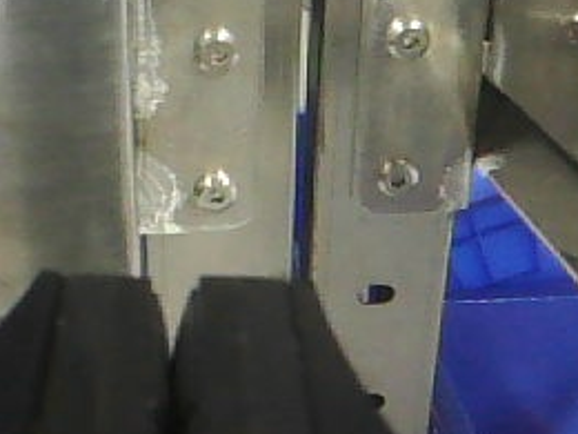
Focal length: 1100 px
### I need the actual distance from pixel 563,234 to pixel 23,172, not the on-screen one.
175 mm

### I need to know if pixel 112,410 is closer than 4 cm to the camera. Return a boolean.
False

